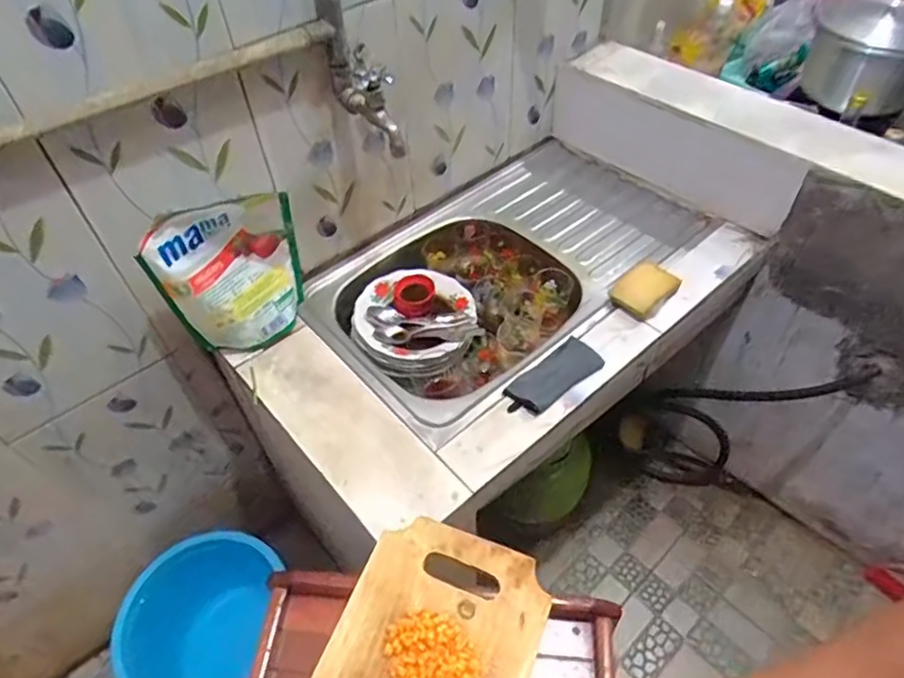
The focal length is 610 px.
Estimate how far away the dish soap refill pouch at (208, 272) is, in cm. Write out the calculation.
Edges: (134, 258), (299, 258)
Real span ≈ 23.4 cm
Apparent span = 299 - 134 = 165 px
Distance from the camera = focal length · real span / apparent span = 610 · 23.4 / 165 = 86.5 cm
